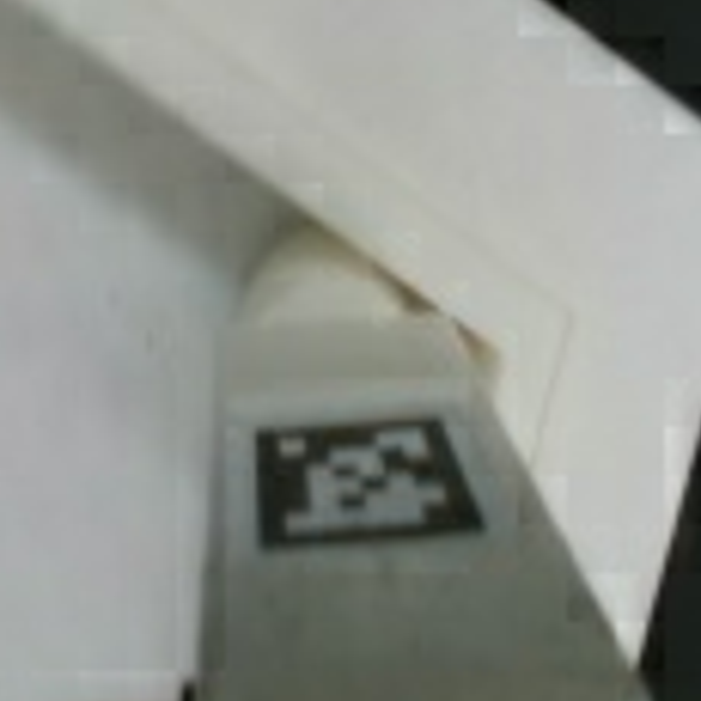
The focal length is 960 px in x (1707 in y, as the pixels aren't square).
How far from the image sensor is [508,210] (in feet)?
0.429

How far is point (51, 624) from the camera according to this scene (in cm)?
16.2

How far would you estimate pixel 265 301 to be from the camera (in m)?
0.143

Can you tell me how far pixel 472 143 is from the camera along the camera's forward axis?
129 millimetres

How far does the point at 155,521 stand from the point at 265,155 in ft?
0.162

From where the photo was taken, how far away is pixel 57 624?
0.162m

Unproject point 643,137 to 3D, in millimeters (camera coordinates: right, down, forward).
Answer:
(39, -16, 130)

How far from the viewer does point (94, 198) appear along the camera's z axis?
0.153 m

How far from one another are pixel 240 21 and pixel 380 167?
0.85 inches

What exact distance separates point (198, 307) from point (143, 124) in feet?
0.061

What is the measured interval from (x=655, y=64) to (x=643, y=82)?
0.031 metres

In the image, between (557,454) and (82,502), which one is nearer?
(557,454)

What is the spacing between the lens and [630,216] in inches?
5.18

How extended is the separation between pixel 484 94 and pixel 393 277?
1.9 centimetres

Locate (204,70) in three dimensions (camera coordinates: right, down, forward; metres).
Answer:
(-0.019, -0.021, 0.126)

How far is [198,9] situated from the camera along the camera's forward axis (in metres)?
0.125

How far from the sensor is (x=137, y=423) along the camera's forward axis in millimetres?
158

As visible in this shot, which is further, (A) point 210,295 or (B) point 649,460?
(A) point 210,295

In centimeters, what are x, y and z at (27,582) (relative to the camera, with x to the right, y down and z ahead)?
(-5.4, 2.2, 16.1)

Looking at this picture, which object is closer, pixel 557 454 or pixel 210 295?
pixel 557 454
